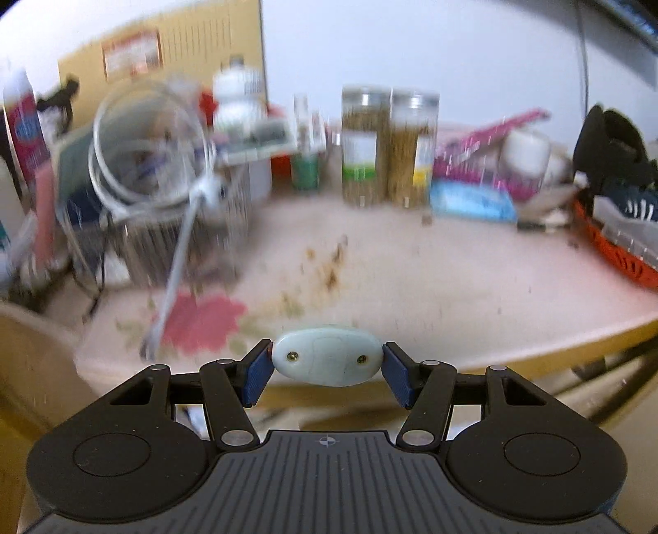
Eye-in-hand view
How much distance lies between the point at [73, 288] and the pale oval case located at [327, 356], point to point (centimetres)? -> 33.0
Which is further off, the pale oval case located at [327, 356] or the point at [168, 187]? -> point at [168, 187]
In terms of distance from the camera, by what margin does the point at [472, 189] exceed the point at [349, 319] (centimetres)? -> 14.3
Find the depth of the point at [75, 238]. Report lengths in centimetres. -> 21.8
